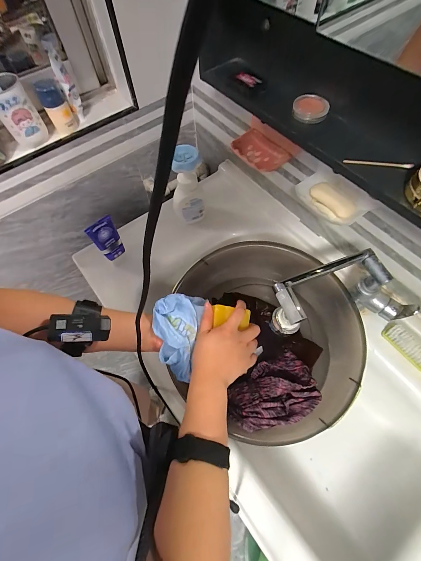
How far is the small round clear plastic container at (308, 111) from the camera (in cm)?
42.0
